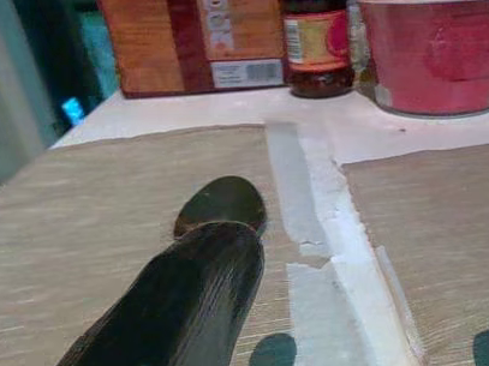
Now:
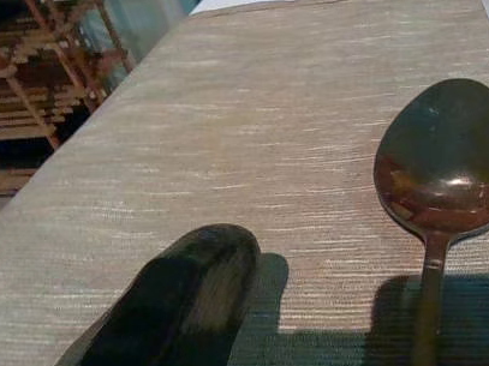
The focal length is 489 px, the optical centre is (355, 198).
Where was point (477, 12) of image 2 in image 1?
[261, 140]
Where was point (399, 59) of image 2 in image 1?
[201, 171]
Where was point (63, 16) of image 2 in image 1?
out of view
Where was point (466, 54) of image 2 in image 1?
[247, 166]
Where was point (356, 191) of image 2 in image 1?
[155, 246]
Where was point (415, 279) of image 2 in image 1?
hidden
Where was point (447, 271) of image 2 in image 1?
hidden
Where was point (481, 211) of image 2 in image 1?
hidden
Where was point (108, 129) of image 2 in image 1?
out of view
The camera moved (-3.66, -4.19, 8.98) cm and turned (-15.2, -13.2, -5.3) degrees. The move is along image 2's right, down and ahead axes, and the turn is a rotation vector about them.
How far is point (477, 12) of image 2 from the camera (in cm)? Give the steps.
In image 1: (261, 140)
Lens distortion: small
Without the rotation = (261, 140) rotated by (15.2, 13.2, 5.3) degrees = (385, -1)
Disparity in x = 385 - 477 = -92 px
Pixels from centre = 385 - 355 = 30 px
Depth = (focal length · move right - pixels from centre · move ahead) / disparity = (489 · (-3.66) - 30 · 8.98) / (-92) = (-1789.74 - 269.4) / (-92) = -2059.14 / (-92) = 22.4 cm
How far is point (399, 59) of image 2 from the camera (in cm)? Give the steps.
In image 1: (201, 171)
Lens distortion: small
Without the rotation = (201, 171) rotated by (15.2, 13.2, 5.3) degrees = (323, 30)
Disparity in x = 323 - 399 = -76 px
Pixels from centre = 323 - 355 = -32 px
Depth = (focal length · move right - pixels from centre · move ahead) / disparity = (489 · (-3.66) - (-32) · 8.98) / (-76) = (-1789.74 - (-287.36)) / (-76) = -1502.38 / (-76) = 19.8 cm
